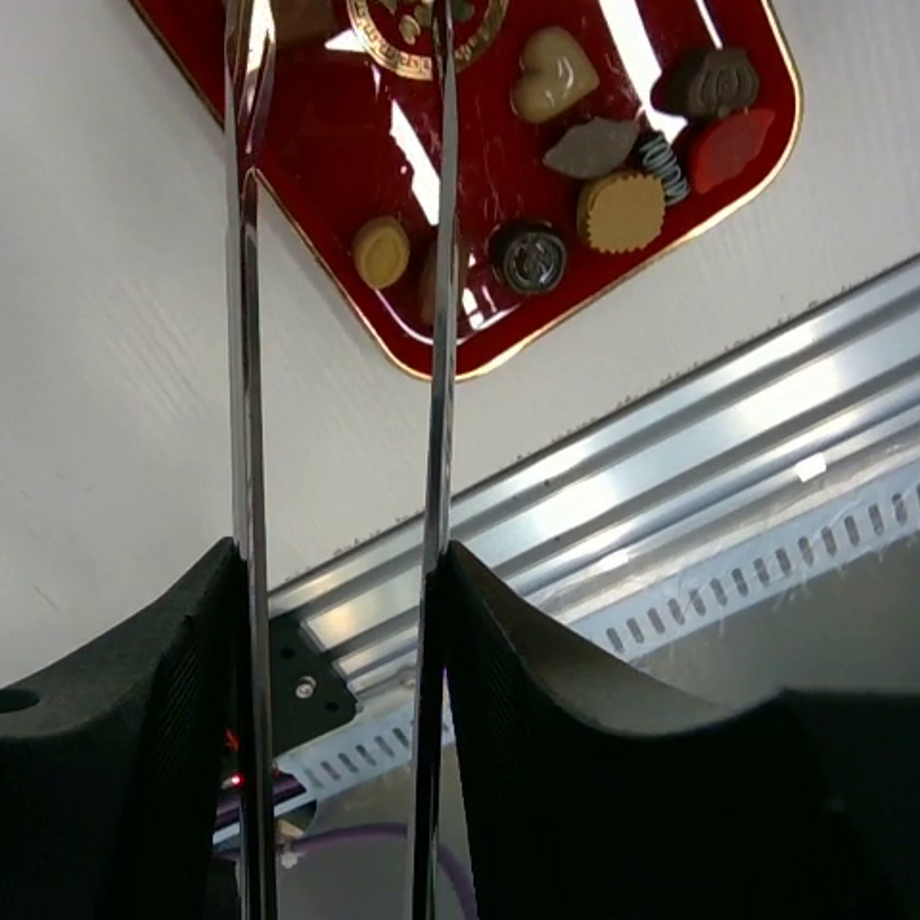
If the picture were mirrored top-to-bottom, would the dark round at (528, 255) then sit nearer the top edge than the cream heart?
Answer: yes
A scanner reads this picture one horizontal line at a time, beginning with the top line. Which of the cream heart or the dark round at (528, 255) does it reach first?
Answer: the cream heart
